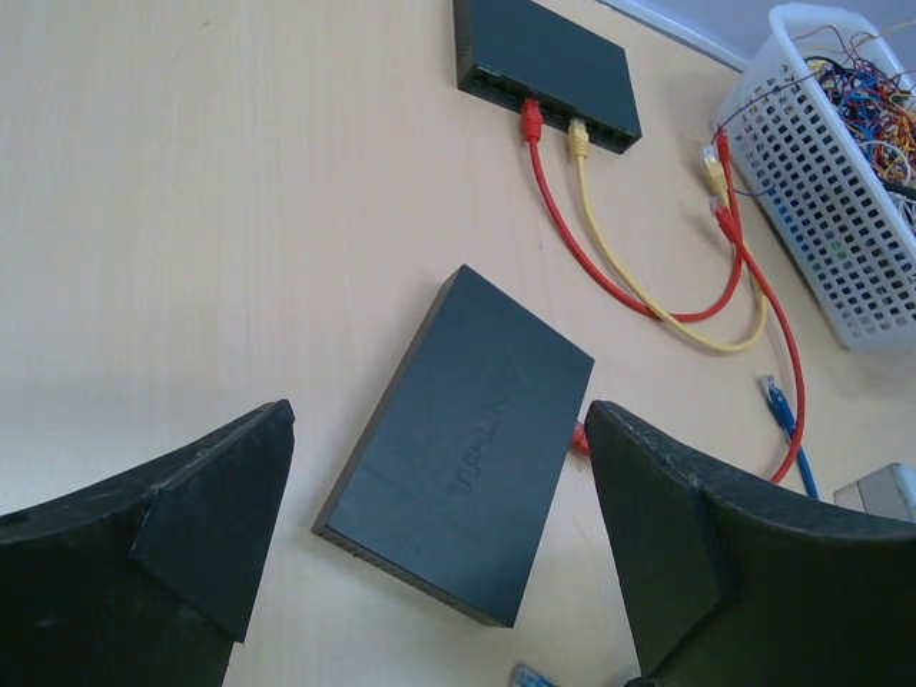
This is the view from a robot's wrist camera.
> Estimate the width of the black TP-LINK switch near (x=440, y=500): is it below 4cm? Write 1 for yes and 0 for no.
0
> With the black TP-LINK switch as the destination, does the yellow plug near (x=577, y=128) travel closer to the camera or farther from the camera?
closer
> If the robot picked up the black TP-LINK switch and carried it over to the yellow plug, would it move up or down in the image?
up
